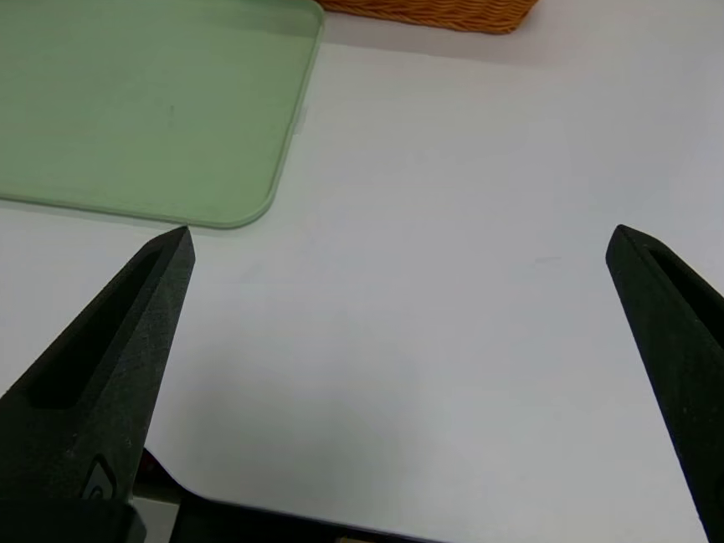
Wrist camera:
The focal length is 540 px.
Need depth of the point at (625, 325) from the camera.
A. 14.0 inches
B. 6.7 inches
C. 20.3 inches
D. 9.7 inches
A.
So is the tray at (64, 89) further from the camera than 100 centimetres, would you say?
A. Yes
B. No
B.
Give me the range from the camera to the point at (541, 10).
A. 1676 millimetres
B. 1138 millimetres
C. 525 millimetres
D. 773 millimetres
C.
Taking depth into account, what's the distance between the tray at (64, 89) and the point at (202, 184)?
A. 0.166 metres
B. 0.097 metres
A.
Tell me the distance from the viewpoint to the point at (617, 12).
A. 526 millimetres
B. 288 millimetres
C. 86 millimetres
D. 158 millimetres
A.
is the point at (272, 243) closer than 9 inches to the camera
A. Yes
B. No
B.
